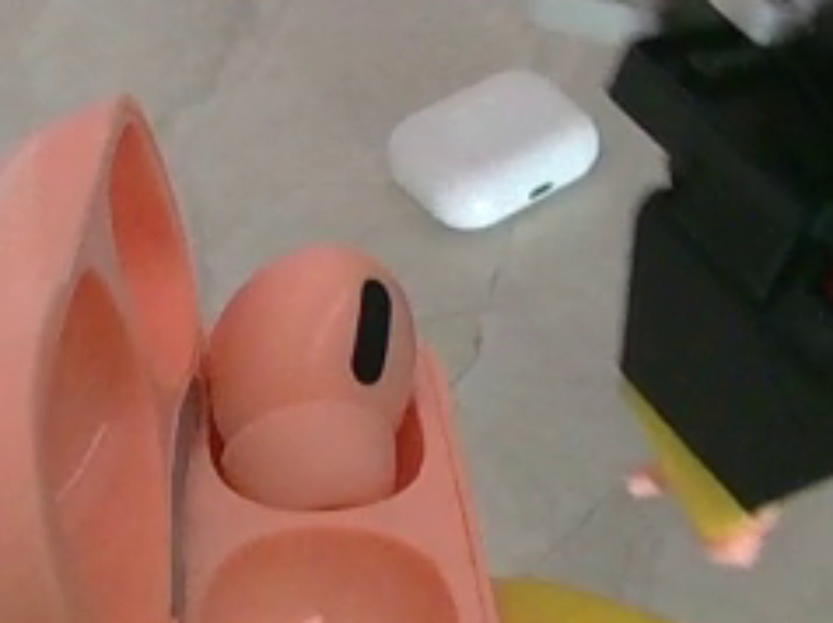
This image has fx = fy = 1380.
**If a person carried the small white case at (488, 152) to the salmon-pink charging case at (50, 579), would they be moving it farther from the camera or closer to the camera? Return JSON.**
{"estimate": "closer"}

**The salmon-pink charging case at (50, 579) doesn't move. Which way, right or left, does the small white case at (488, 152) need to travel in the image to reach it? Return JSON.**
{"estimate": "left"}

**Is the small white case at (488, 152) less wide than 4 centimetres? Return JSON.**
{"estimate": false}

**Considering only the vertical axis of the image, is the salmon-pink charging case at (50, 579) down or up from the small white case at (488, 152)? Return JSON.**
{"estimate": "down"}

